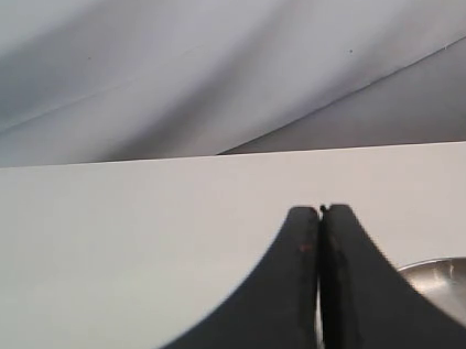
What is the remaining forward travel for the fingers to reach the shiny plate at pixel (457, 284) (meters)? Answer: About 0.203 m along the axis.
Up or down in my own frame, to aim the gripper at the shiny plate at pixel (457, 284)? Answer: The gripper should go down.
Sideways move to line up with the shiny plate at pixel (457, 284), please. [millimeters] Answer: My estimate is 94 mm to the right.
